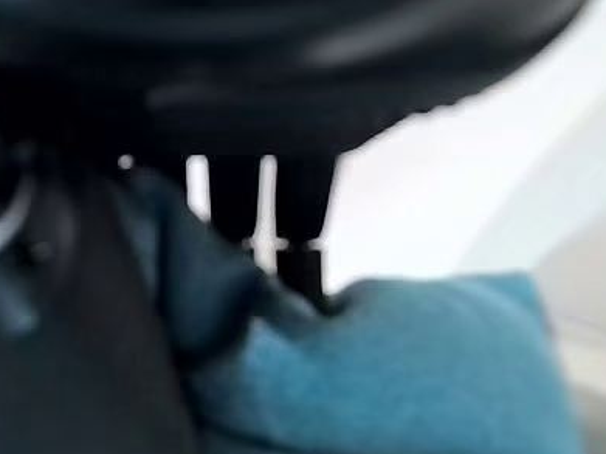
How far is pixel (8, 354) from where the picture was taken in m? Use a full sentence.
Answer:
From the viewpoint of this photo, pixel (8, 354) is 0.056 m away.
Pixel (72, 223) is how far from the camera in m? Use a full sentence.
Answer:
The camera is separated from pixel (72, 223) by 0.059 m.
Figure out whether pixel (228, 275) or pixel (530, 45) is nearer the camera. Use a full sentence.
Answer:
The nearer to the camera, of pixel (530, 45) and pixel (228, 275), is pixel (530, 45).
Is the separation between pixel (557, 299) and the camera under 0.1 m? Yes or no?
Answer:
No
From the viewpoint of this shot, is pixel (251, 104) under 0.1 m away? Yes or no?
Answer:
Yes
